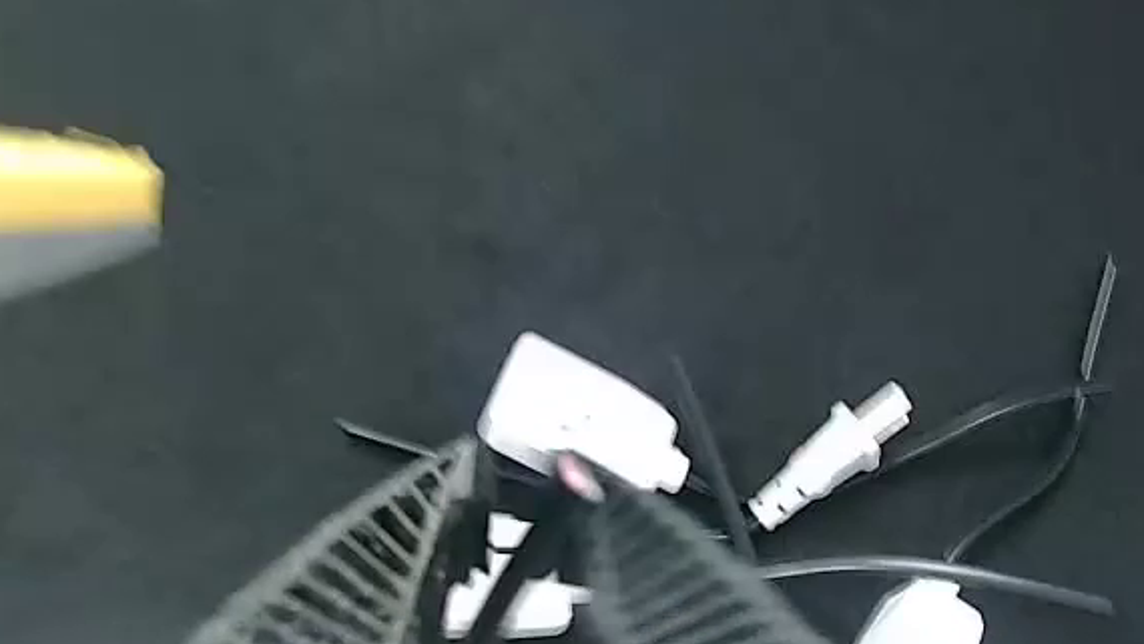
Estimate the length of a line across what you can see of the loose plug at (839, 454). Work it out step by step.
Physical size ≈ 5.6 cm
Edges: (770, 530), (900, 388)
Apparent size = √((900 − 770)² + (530 − 388)²) = 193 px
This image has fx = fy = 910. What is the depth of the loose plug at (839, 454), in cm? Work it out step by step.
Distance = focal length × physical size / apparent size = 910 × 5.6 / 193 = 26.4 cm
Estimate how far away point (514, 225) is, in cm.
29.8
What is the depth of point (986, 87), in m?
0.316
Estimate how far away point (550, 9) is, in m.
0.334
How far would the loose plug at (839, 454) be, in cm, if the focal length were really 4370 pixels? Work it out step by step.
Distance = focal length × physical size / apparent size = 4370 × 5.6 / 193 = 126.8 cm
